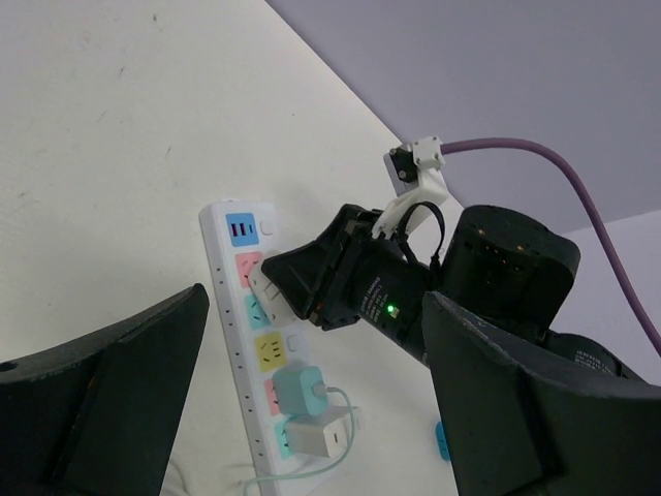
For the gripper to line itself up with the white plastic power strip, does it need to move left or right? left
Which direction, right or left, takes the gripper farther from the teal charger? right
To put the teal charger at the white plastic power strip, which way in the frame must it move? Answer with up or down. up
